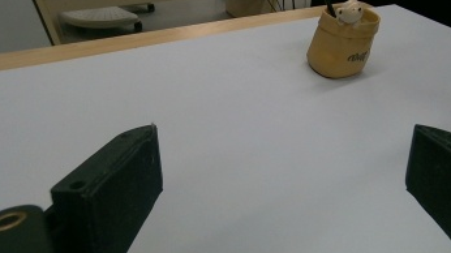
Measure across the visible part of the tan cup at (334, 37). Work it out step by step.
Real span ≈ 7.6 cm
Endpoints: (315, 31), (370, 49)
Apparent span = √((370 - 315)² + (49 - 31)²) = 58 px
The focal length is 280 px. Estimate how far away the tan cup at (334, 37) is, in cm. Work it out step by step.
Depth = focal length × real span / apparent span = 280 × 7.6 / 58 = 36.7 cm
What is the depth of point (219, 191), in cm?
23.6
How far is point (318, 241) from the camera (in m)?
0.21
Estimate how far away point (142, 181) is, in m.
0.08
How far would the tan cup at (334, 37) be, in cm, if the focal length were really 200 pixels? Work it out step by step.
Depth = focal length × real span / apparent span = 200 × 7.6 / 58 = 26.2 cm
